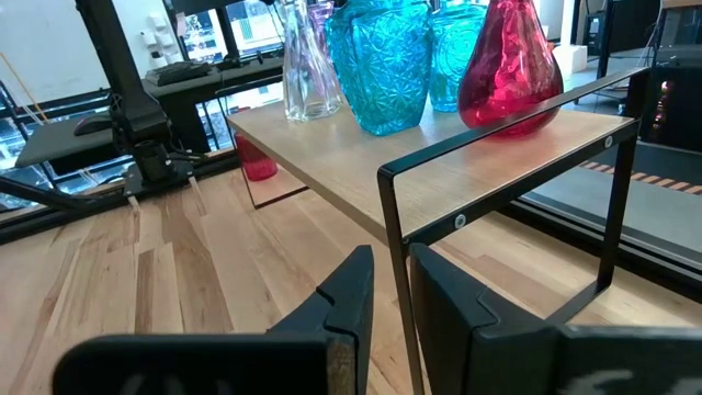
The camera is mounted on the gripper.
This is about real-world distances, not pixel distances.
The spot at <53, 148> lies at a distance from the spot at <357, 34> of about 1.03 m.
Along the viewing axis, the spot at <684, 272> lies beyond the spot at <535, 155> by 0.07 m.
Relative to the camera, the spot at <357, 34> sits at a depth of 0.26 m.
A straight line from the spot at <535, 155> to the spot at <684, 272> would be 0.19 m long.
Of the spot at <173, 292> and the spot at <53, 148>, the more distant from the viewpoint is the spot at <53, 148>.
